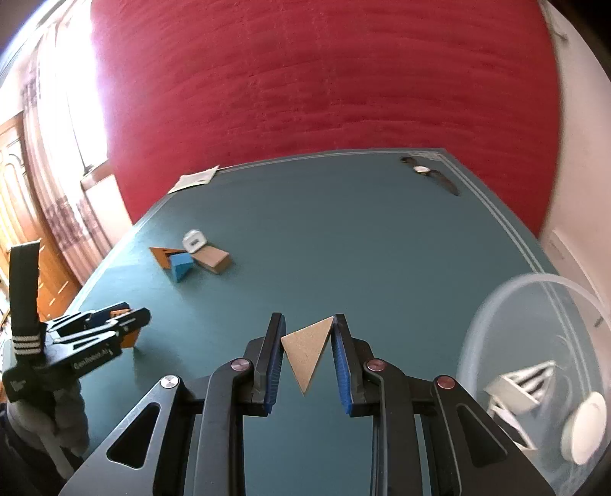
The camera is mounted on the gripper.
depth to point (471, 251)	23 centimetres
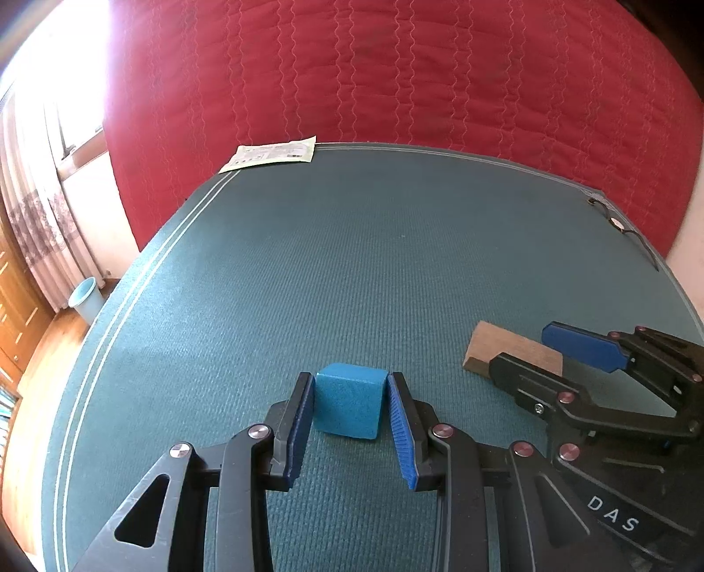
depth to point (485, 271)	19 centimetres
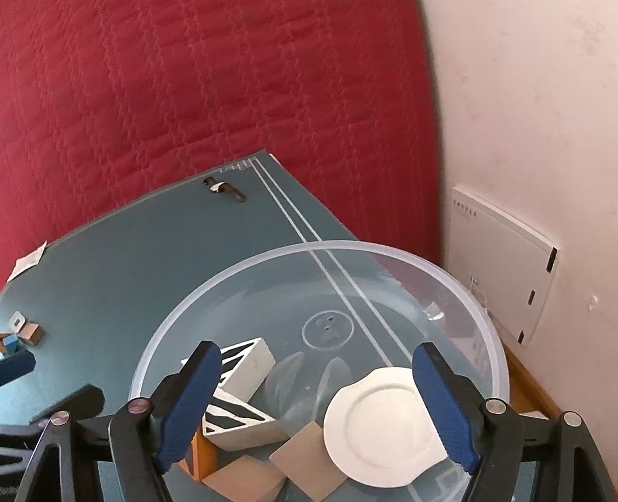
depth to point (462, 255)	90 centimetres
